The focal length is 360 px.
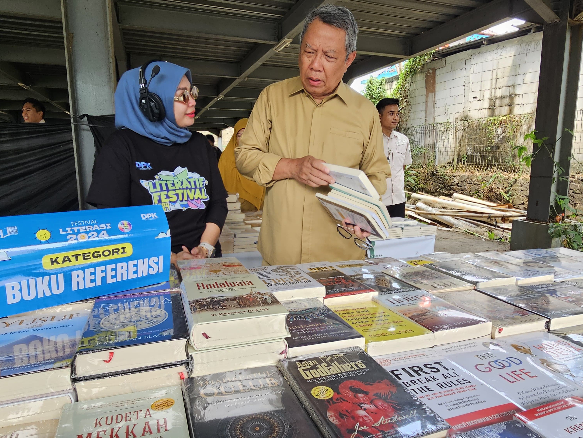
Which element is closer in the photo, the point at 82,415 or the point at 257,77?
the point at 82,415

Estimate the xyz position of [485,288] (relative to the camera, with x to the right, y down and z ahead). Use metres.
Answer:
(0.72, 0.26, 1.33)

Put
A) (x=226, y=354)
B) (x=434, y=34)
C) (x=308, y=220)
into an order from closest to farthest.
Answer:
(x=226, y=354), (x=308, y=220), (x=434, y=34)

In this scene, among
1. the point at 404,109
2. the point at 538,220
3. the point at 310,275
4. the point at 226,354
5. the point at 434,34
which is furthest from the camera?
the point at 404,109

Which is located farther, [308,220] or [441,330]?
[308,220]

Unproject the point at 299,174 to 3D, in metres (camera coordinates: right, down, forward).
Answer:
(0.04, -0.20, 1.61)

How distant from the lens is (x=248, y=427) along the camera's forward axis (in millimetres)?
614

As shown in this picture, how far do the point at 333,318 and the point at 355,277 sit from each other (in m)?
0.40

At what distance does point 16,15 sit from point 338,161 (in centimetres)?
461

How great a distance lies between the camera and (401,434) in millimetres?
595

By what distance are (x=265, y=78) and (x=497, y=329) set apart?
7886 mm

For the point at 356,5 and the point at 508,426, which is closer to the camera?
the point at 508,426

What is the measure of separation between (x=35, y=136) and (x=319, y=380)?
4343 millimetres

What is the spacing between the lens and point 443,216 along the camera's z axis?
8.37 meters

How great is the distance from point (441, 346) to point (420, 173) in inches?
447

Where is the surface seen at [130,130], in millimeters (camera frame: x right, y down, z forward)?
(-779, -426, 1779)

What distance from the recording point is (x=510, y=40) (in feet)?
29.7

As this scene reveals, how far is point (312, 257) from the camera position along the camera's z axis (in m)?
1.90

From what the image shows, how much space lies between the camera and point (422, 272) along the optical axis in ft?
4.82

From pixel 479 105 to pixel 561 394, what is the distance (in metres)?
10.8

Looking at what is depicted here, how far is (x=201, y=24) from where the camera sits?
15.4 ft

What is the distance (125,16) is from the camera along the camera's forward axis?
4.43 m

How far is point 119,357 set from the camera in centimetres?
71
